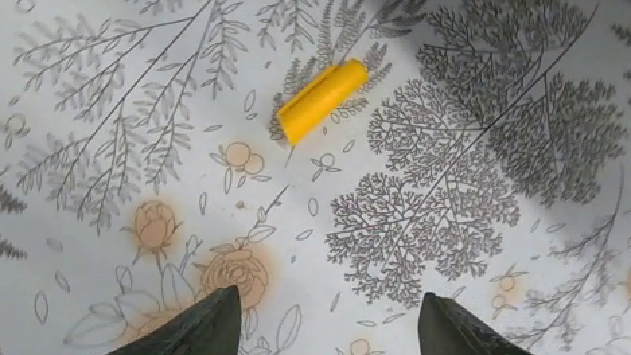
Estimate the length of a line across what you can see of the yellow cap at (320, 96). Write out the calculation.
Actual span ≈ 4.1 cm
Edge pixels: (282, 130), (359, 63)
Apparent span = √((359 − 282)² + (130 − 63)²) = 102 px
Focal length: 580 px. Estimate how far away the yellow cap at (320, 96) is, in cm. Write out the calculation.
Distance = focal length × actual span / apparent span = 580 × 4.1 / 102 = 23.3 cm
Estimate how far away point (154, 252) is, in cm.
23.5
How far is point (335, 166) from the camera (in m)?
0.242
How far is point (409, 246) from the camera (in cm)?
25.0
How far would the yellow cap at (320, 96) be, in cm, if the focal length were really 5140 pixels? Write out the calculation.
Distance = focal length × actual span / apparent span = 5140 × 4.1 / 102 = 206.6 cm
